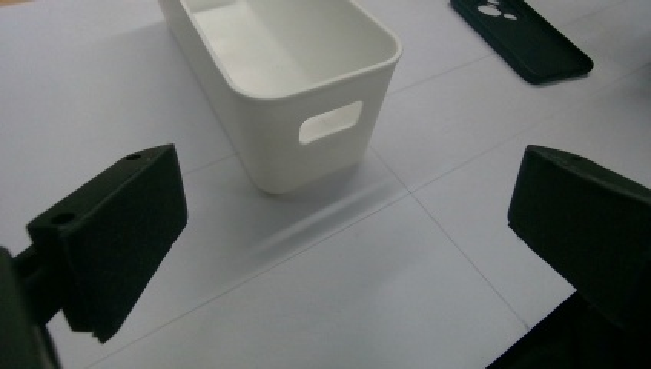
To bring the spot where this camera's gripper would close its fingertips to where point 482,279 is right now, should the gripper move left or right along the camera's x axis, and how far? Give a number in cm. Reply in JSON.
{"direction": "right", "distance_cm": 9.3}

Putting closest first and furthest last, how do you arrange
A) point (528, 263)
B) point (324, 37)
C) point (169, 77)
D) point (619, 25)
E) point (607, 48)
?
point (528, 263), point (324, 37), point (169, 77), point (607, 48), point (619, 25)

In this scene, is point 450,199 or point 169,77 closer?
point 450,199

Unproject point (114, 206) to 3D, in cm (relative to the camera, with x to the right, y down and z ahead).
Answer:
(-4.1, 0.4, 6.4)

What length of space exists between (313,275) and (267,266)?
0.093 feet

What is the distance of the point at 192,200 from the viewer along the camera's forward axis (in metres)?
0.226

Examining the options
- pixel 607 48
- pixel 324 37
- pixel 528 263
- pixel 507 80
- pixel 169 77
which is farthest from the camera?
pixel 607 48

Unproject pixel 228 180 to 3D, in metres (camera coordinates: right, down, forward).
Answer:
(-0.069, -0.003, 0.237)

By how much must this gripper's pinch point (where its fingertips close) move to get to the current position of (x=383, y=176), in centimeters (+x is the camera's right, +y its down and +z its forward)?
(3.8, -0.2, 13.9)

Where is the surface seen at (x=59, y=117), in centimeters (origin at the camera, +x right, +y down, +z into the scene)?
(-21.1, -5.3, 26.1)

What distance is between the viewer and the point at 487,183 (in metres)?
0.249

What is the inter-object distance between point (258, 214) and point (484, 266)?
5.89 inches

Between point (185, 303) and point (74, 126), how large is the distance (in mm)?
175

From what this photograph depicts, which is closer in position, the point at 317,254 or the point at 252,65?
the point at 317,254

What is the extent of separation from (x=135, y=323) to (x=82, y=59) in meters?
0.257

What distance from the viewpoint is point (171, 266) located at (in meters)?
0.199

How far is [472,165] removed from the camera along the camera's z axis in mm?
258

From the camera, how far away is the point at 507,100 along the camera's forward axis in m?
0.305

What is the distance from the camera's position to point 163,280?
19.3 cm

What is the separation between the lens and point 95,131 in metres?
0.255

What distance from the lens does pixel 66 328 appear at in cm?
17.3

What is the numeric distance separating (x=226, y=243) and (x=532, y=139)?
25.7 centimetres

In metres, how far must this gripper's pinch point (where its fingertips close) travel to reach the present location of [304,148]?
0.090

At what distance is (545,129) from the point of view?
28.6 centimetres

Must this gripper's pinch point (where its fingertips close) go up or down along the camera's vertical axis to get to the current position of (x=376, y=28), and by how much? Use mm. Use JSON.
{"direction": "up", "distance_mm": 86}

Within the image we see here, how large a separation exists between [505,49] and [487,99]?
0.083 meters
